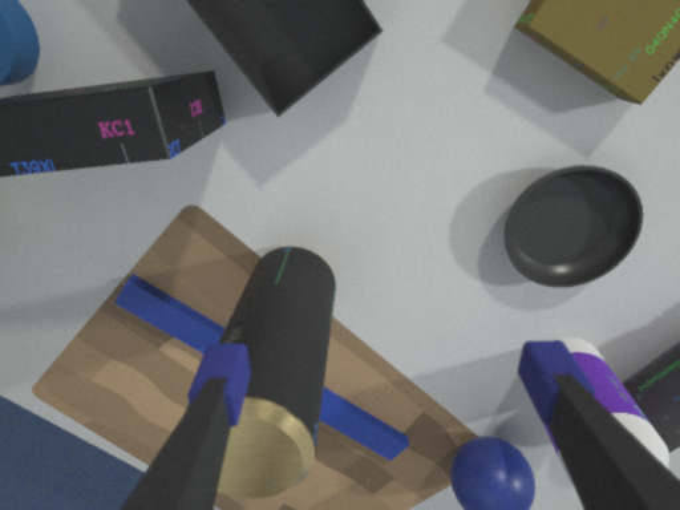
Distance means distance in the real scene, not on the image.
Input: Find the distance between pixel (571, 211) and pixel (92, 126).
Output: ~0.240m
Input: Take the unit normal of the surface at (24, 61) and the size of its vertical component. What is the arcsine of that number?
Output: ~0°
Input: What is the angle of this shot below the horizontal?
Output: ~64°
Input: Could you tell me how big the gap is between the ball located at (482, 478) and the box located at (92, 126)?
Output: ~0.264m
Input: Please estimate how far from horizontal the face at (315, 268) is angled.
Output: ~90°
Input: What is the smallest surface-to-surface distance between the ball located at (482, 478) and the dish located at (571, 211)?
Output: ~0.123m
